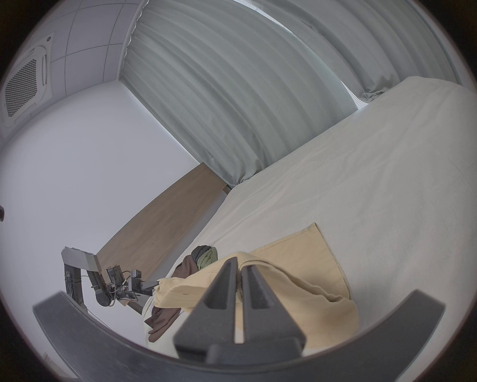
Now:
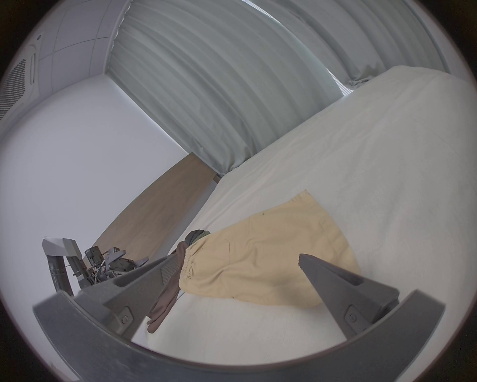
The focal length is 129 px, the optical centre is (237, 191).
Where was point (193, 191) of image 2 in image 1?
[203, 202]
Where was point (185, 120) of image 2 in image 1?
[197, 130]
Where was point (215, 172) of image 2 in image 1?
[225, 183]
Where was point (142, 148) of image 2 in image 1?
[153, 157]
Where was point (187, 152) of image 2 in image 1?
[198, 162]
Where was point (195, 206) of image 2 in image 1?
[203, 217]
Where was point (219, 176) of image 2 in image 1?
[229, 187]
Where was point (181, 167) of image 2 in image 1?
[192, 177]
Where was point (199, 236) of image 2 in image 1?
[205, 253]
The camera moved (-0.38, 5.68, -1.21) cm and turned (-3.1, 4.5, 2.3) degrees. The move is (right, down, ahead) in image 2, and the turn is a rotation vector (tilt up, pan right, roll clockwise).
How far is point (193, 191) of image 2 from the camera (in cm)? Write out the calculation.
Match in image 1: (203, 202)
Lens distortion: small
Corrected for the turn = (203, 202) rotated by (3.1, -4.5, -2.3) degrees = (192, 197)
Shift in y = 197 − 191 = 6 px, too small to triangulate
Estimated depth ≈ 124.1 cm
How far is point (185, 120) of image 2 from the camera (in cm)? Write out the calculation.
Match in image 1: (197, 130)
Lens distortion: too large to triangulate
Estimated depth ≈ 119.2 cm
